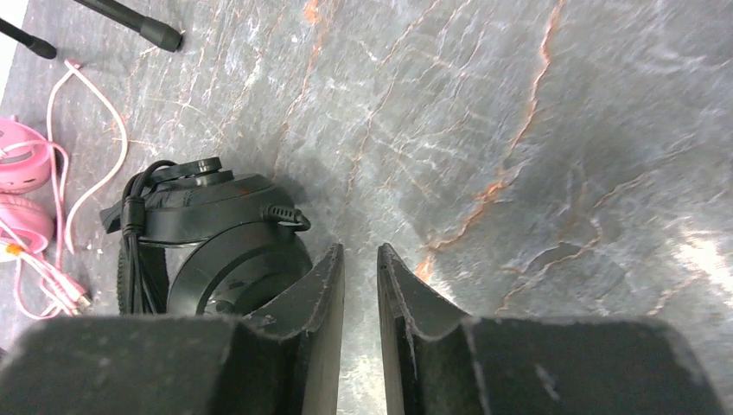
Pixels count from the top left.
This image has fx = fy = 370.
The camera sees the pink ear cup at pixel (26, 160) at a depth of 15.5 inches.
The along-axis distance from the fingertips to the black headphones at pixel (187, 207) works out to 1.3 inches.
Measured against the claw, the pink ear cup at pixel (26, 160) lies left.
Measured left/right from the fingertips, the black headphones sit 3.3 inches to the left.
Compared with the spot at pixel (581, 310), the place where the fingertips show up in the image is higher.
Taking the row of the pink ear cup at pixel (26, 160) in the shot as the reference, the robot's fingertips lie below it.
